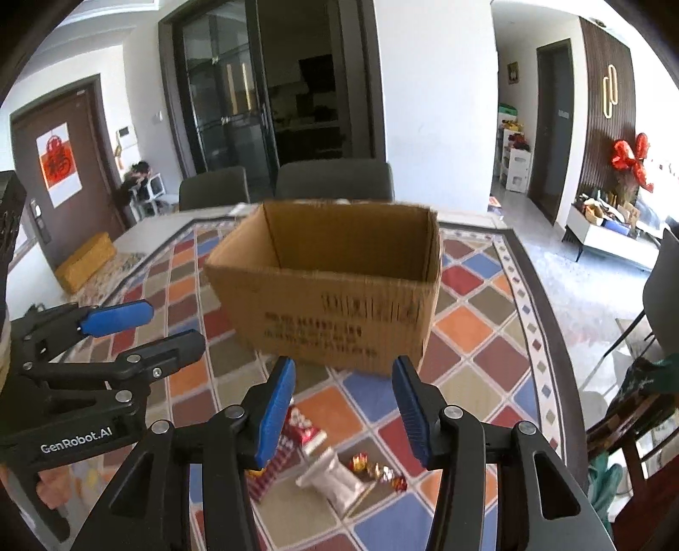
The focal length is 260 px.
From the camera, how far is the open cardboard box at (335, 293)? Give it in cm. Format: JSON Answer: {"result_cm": 21.4}
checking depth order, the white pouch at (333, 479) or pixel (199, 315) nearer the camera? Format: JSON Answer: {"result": "white pouch at (333, 479)"}
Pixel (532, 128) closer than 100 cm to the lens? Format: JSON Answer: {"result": false}
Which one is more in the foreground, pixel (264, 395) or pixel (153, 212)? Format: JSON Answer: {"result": "pixel (264, 395)"}
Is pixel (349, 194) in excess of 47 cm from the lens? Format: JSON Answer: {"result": true}
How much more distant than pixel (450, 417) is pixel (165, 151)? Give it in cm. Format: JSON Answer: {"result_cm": 143.7}
